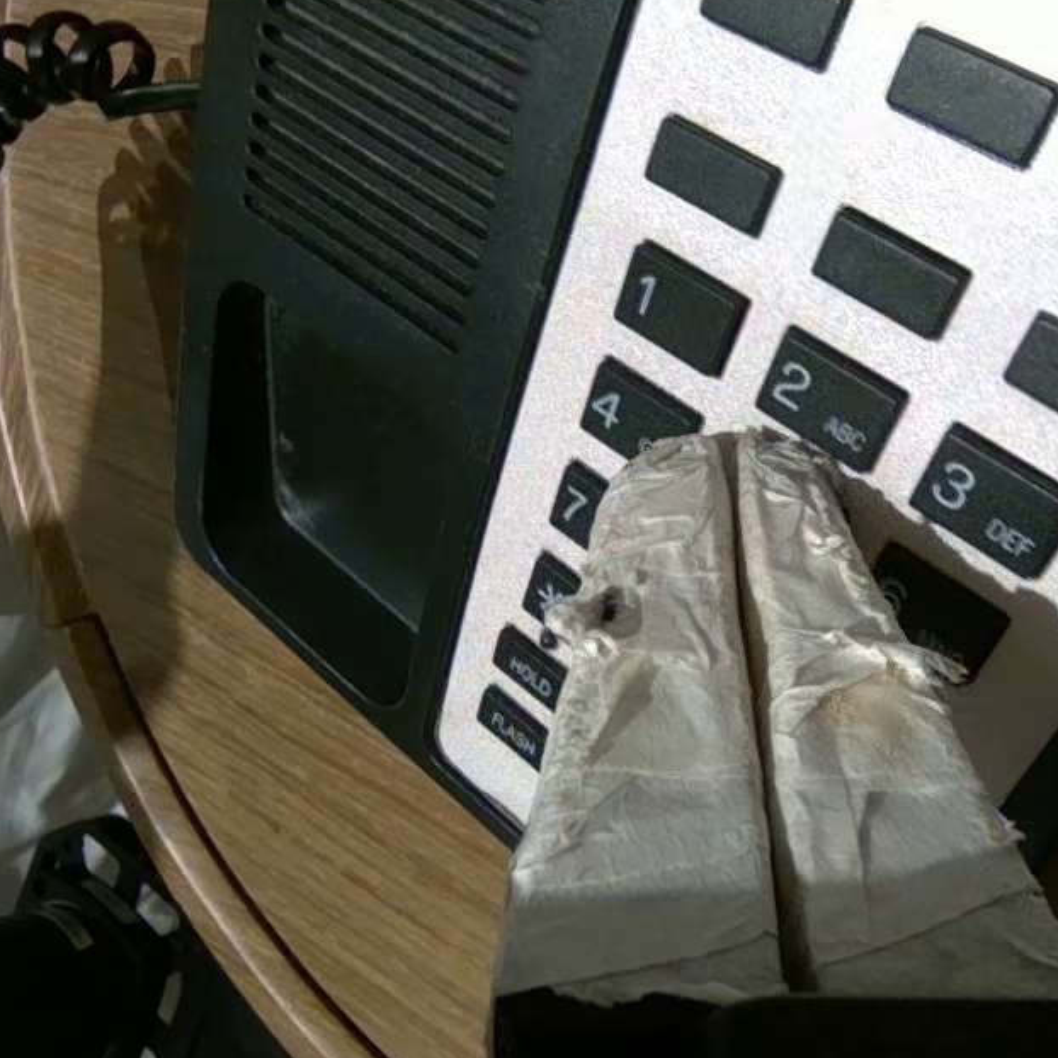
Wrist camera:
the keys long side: 1.4cm
